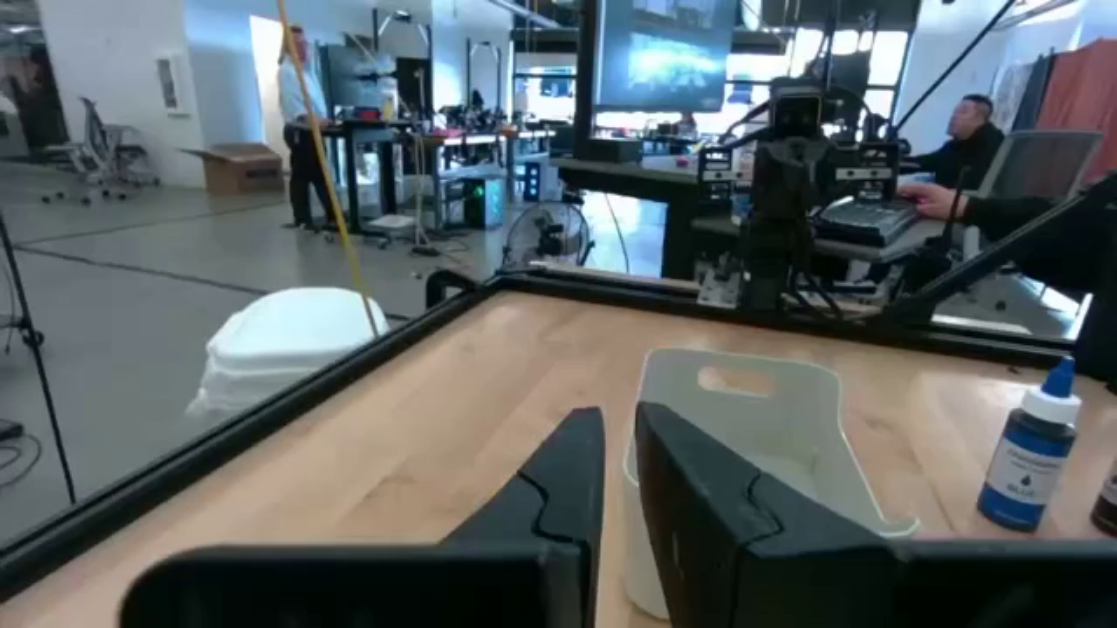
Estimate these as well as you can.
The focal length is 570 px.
I'd like the distance from the camera to the blue-tipped bottle. ~35.5 centimeters.
How much length does the blue-tipped bottle have? ~11.9 centimeters.
